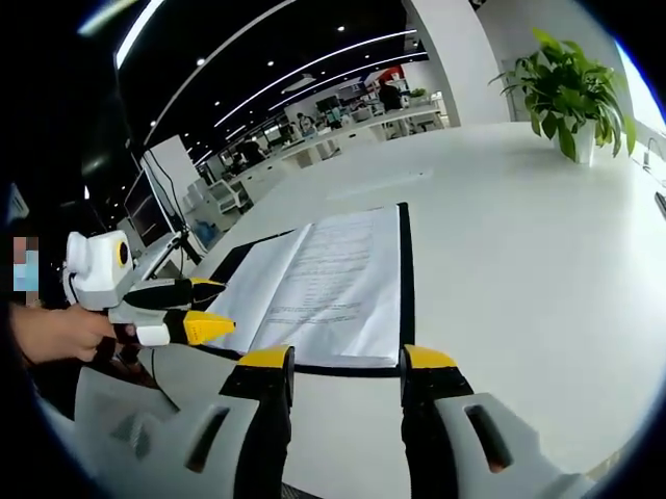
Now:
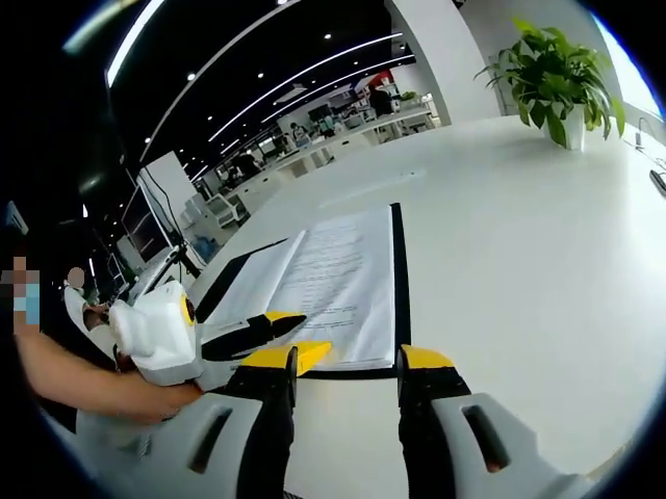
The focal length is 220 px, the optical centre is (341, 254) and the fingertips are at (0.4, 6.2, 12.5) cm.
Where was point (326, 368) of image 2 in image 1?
[328, 364]
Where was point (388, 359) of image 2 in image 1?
[392, 358]
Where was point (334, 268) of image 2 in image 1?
[339, 264]
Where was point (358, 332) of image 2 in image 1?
[362, 330]
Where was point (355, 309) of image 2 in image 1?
[359, 306]
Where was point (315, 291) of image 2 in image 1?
[319, 285]
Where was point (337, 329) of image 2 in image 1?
[341, 325]
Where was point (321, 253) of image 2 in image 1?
[326, 248]
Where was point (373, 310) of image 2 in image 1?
[377, 308]
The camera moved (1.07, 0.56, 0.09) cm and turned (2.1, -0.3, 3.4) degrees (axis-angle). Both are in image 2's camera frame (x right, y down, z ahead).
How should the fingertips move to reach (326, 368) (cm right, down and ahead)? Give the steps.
Same point in image 1: (328, 364)
Lens distortion: too large to triangulate
Estimated depth ~ 18.9 cm
Right of the camera ~ -1.5 cm
Down from the camera ~ 10.9 cm
Offset = (right, down, depth) - fingertips = (-1.5, 10.9, 18.9) - (0.4, 6.2, 12.5) = (-1.9, 4.7, 6.4) cm
If I closed now, would that point be between the fingertips? no
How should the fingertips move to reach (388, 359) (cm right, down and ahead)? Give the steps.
Same point in image 1: (392, 358)
Lens distortion: small
Without the rotation = (392, 358) rotated by (-2.1, 0.3, -3.4) degrees = (401, 365)
Parallax in x = 401 - 388 = 13 px
Pixels from centre = 401 - 341 = 60 px
Depth = (focal length * move right - pixels from centre * move ahead) / parallax = (220 * 1.07 - 60 * 0.09) / 13 = (235.4 - 5.4) / 13 = 230 / 13 = 17.7 cm
Right of the camera ~ 4.2 cm
Down from the camera ~ 9.3 cm
Offset = (right, down, depth) - fingertips = (4.2, 9.3, 17.7) - (0.4, 6.2, 12.5) = (3.8, 3.1, 5.2) cm
If I closed now, would that point be between the fingertips? no
